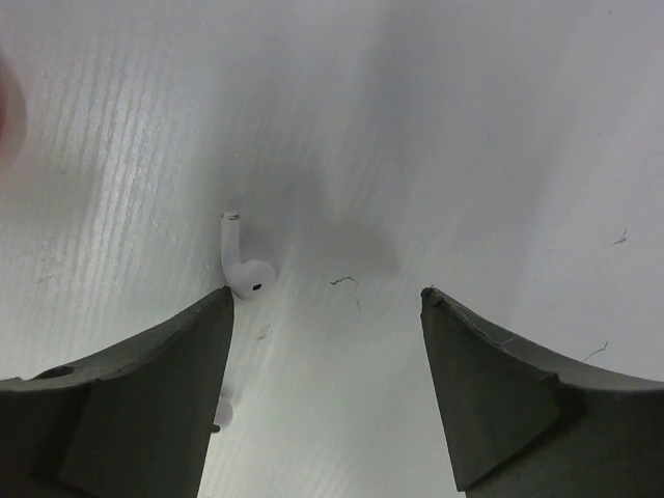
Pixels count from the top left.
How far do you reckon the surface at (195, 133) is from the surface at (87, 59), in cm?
3.6 cm

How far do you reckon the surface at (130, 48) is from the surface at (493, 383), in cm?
13.4 cm

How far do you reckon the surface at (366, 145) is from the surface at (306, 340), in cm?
8.0 cm

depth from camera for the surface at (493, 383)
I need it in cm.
8.6 cm

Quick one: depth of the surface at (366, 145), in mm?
142 mm

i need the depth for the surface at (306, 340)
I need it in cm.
16.5 cm

